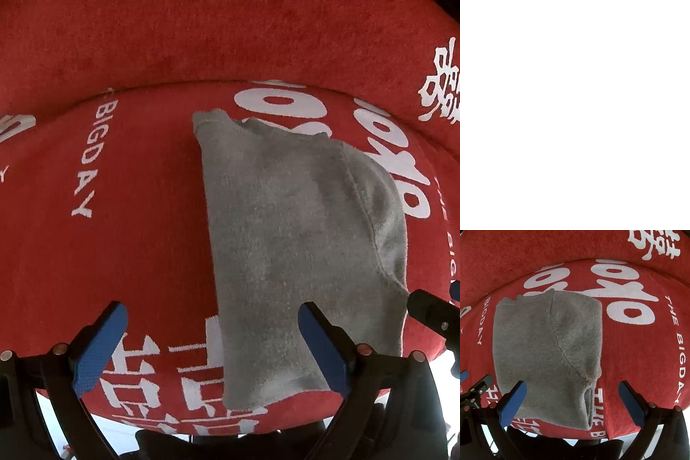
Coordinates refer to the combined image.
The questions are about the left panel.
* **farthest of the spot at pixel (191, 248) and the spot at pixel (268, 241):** the spot at pixel (191, 248)
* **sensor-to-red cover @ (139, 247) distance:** 210 millimeters
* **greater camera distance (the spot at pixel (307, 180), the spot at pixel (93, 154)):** the spot at pixel (93, 154)
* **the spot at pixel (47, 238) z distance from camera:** 207 millimeters
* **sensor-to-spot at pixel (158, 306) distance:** 199 millimeters
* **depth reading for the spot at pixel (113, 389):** 181 millimeters
